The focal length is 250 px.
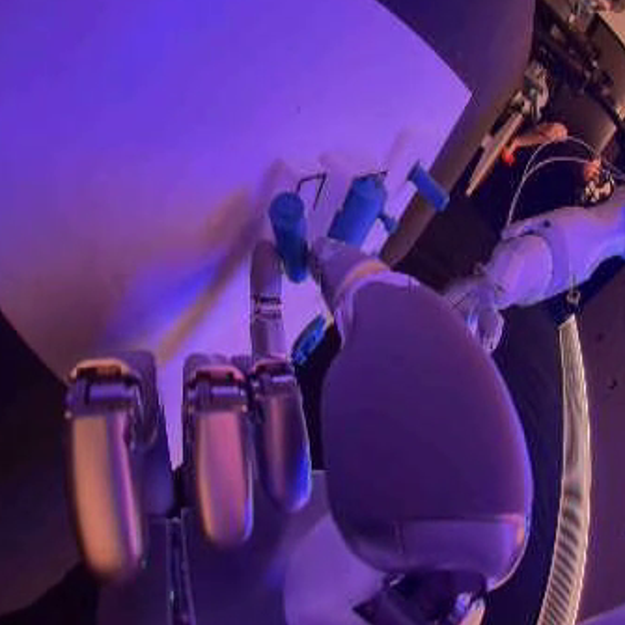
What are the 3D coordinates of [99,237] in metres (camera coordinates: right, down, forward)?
(-0.068, -0.020, 0.063)

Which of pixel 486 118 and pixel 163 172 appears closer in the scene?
pixel 163 172

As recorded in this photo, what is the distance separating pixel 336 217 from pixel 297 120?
0.054 m

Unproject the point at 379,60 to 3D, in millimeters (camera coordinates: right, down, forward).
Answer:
(34, -104, 103)

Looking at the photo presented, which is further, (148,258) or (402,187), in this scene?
(402,187)

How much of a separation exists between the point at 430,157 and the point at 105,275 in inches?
12.44

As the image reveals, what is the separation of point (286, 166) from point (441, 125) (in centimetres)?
20.9

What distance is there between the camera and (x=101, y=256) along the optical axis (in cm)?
6.7

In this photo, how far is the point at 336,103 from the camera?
10.5 centimetres

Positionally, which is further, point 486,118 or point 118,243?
point 486,118

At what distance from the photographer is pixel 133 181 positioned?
0.205ft

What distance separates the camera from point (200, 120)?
0.068 m

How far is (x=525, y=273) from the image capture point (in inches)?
12.46

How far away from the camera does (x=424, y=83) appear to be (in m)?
0.143

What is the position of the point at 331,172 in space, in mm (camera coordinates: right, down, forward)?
(9, -55, 117)

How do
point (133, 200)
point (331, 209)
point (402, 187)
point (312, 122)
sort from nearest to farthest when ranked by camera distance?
point (133, 200) < point (312, 122) < point (331, 209) < point (402, 187)

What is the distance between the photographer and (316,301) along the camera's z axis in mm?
298

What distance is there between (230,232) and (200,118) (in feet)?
0.161

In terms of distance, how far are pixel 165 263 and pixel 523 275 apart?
1.498 ft

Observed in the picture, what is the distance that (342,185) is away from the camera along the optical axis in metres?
0.125

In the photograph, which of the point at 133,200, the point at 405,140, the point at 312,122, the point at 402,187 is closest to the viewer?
the point at 133,200

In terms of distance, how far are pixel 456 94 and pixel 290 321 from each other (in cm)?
26.1

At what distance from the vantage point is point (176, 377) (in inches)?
6.07
